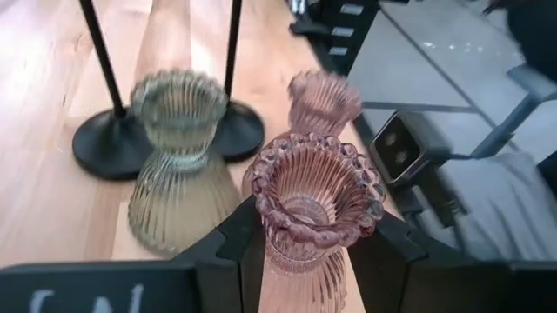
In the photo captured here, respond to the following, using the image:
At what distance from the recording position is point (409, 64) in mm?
2361

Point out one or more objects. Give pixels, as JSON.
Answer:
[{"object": "greenish glass cup", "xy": [178, 156]}, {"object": "pink glass cup", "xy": [315, 209]}]

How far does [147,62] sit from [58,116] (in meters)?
0.098

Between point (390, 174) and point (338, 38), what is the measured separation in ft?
1.502

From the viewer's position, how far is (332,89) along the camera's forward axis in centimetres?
14.9

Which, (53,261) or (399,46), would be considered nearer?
(53,261)

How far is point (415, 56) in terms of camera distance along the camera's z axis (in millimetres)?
2493

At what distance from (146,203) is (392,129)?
17.9cm

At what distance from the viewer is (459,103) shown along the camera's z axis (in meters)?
2.097

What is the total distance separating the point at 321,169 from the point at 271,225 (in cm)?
2.6

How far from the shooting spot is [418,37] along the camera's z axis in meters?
2.807

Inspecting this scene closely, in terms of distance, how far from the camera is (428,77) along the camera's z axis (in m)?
2.275

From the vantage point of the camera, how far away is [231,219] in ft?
0.268

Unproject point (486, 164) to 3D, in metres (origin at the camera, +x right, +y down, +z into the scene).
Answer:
(0.447, 0.012, 0.607)

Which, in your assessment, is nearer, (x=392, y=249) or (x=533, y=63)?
(x=392, y=249)

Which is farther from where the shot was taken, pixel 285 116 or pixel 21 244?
pixel 285 116

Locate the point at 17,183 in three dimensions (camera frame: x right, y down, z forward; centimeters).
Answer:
(-16.2, 1.5, 17.2)

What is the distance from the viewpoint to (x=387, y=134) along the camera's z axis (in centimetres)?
22.4
